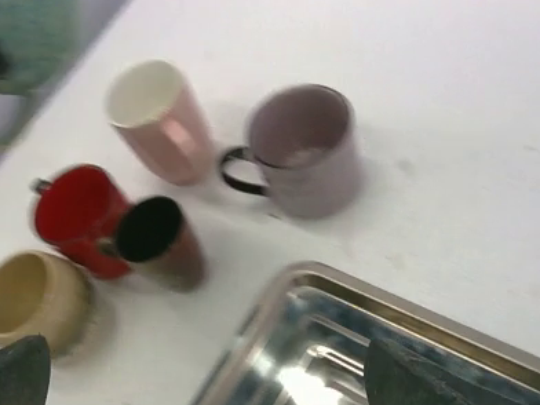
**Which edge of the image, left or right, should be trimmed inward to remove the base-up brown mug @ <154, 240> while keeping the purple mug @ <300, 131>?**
left

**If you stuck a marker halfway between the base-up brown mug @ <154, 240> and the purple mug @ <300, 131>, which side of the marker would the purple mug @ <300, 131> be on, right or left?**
right

